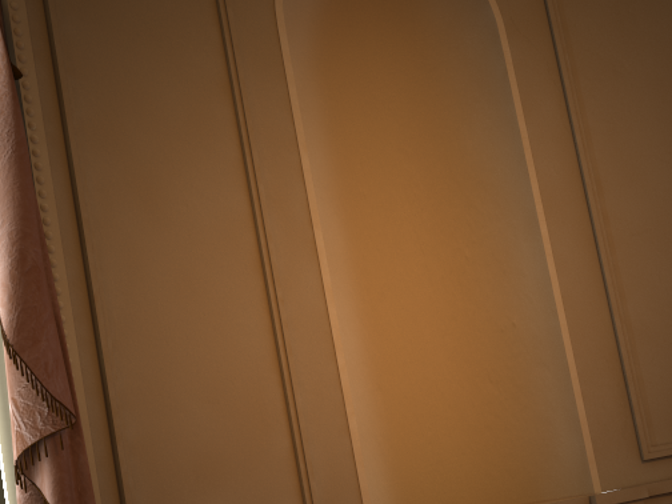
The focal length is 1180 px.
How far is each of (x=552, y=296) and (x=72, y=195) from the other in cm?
184

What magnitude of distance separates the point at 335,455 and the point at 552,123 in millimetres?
1587

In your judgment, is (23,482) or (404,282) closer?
(23,482)

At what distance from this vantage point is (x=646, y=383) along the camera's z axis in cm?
433

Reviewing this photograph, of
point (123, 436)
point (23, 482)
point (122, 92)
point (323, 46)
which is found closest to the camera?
point (23, 482)

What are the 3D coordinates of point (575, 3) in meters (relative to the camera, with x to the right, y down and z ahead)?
(0.93, -0.96, 4.64)

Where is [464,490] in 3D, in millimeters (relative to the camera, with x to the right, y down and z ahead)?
(490, 907, 4444)

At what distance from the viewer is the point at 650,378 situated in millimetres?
4337

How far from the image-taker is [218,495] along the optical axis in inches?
135

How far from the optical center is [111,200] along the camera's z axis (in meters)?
3.45

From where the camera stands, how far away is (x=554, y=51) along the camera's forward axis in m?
4.56

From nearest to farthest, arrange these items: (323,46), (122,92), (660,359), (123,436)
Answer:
(123,436) < (122,92) < (660,359) < (323,46)

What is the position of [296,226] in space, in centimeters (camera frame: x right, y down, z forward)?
(-13, -8, 390)

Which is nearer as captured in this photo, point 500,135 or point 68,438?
point 68,438

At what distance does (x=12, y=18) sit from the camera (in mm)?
3351

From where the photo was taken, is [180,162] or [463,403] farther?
[463,403]

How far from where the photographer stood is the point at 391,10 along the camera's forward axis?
476 cm

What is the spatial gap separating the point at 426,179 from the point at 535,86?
21.8 inches

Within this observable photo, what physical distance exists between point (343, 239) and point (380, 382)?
1.84 feet

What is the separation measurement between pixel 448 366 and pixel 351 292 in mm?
477

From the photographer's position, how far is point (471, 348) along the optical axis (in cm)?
454

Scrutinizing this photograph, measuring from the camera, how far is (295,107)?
13.2ft

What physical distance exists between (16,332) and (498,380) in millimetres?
2084
